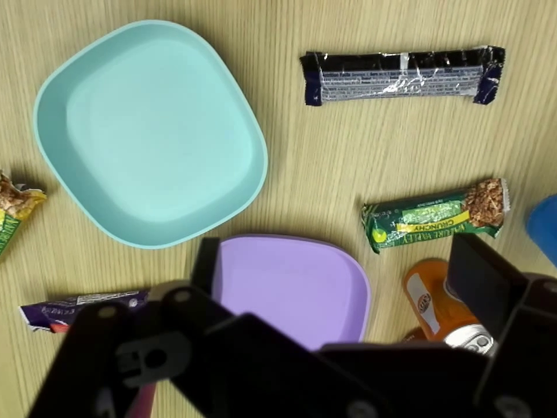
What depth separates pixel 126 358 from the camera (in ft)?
0.33

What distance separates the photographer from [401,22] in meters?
0.36

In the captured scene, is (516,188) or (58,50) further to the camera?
(516,188)

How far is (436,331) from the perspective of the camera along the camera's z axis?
14.61 inches

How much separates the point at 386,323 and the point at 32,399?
450mm

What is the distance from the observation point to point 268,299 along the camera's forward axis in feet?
1.52

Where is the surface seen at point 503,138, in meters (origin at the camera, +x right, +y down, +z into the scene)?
(0.205, -0.064, 0.397)

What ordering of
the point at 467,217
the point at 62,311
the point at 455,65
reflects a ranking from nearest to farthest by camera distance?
1. the point at 455,65
2. the point at 467,217
3. the point at 62,311

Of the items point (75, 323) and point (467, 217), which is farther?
point (467, 217)

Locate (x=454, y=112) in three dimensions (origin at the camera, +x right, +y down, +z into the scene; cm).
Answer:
(15.7, -8.6, 38.7)

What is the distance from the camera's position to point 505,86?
0.38m

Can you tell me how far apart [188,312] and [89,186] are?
1.120 feet

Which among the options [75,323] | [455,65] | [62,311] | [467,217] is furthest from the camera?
[62,311]

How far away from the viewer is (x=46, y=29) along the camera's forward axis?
0.35m

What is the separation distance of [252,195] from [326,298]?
0.15 meters

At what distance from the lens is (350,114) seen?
1.269 ft

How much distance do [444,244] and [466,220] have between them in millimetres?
46

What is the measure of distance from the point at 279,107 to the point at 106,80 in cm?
15.7

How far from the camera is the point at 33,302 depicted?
46.7cm

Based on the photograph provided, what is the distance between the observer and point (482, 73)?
1.171 feet

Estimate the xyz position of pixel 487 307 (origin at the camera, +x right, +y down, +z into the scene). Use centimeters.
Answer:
(6.5, 3.1, 13.6)

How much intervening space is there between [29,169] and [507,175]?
461 mm

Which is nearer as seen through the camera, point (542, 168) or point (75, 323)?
point (75, 323)
